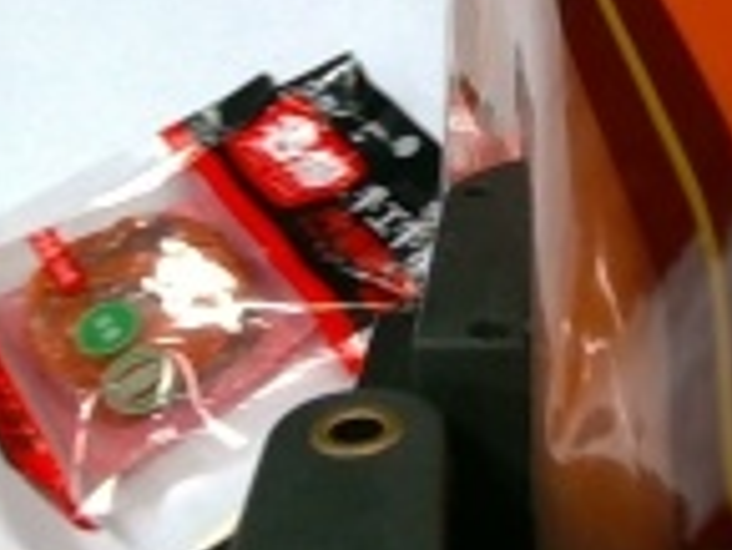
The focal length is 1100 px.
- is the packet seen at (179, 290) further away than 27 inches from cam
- No
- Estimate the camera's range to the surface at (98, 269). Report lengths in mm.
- About 331 millimeters
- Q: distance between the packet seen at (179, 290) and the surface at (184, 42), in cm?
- About 13.6 centimeters
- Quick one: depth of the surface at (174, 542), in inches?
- About 11.8 inches
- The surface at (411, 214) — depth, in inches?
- About 13.3 inches
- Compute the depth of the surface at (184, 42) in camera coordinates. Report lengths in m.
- About 0.425 meters
